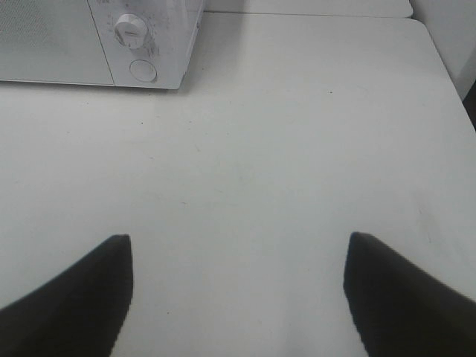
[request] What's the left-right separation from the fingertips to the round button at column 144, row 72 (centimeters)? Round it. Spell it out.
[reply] twelve centimetres to the left
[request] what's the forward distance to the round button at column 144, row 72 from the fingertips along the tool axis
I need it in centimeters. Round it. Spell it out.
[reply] forty-two centimetres
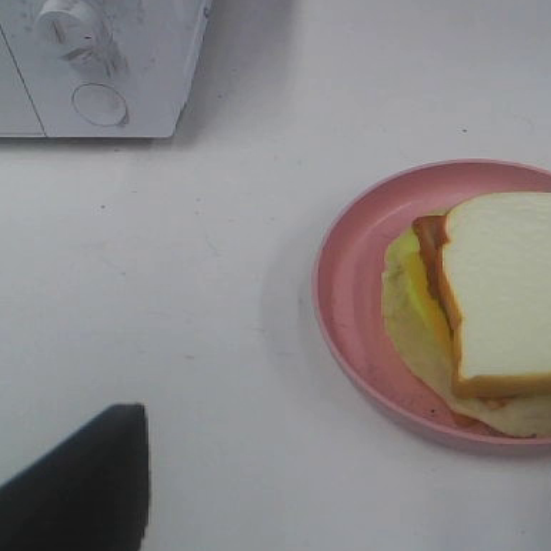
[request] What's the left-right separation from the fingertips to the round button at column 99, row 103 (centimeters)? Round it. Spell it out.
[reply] seventeen centimetres to the left
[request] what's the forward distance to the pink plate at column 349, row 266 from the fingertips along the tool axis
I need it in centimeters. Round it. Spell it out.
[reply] thirty-two centimetres
